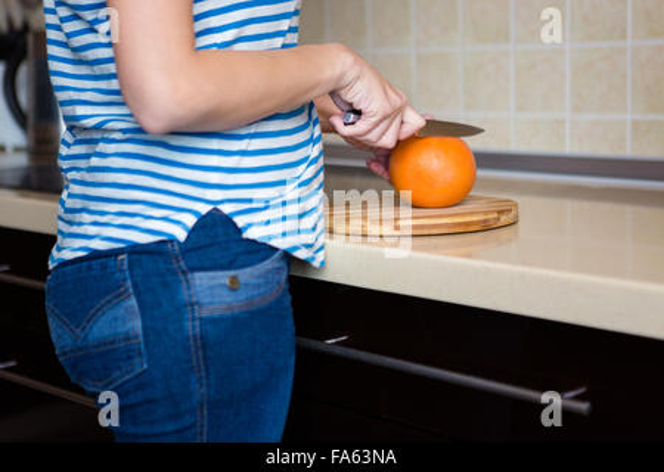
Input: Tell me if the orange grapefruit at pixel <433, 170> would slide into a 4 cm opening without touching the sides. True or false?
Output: False.
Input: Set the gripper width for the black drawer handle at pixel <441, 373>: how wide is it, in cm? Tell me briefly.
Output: Around 1 cm, I'd say.
